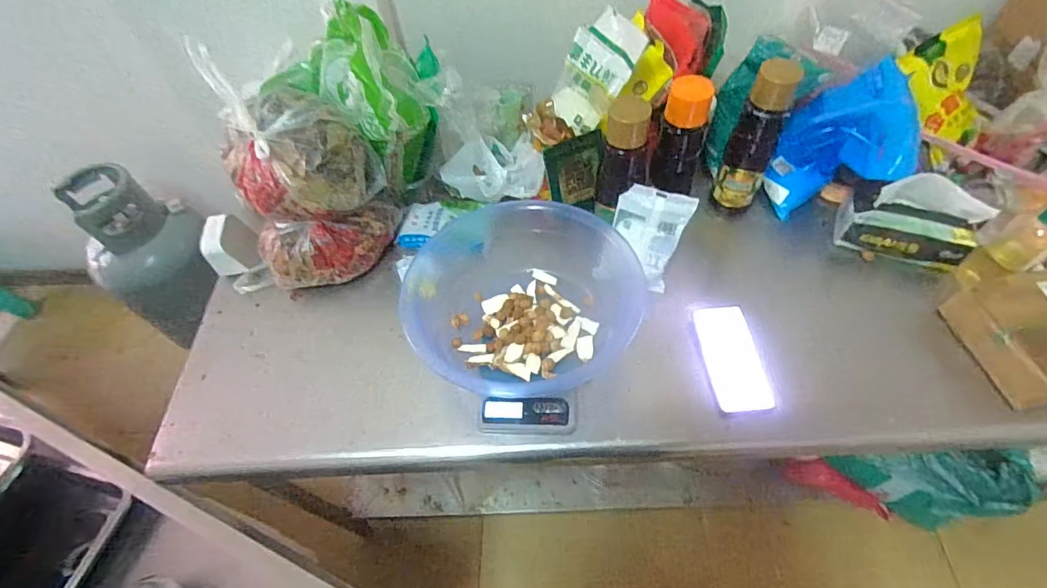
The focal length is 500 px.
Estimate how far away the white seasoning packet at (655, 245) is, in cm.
75.6
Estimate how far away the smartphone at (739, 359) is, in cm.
72.2
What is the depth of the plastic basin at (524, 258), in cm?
72.9
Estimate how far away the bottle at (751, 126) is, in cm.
79.0
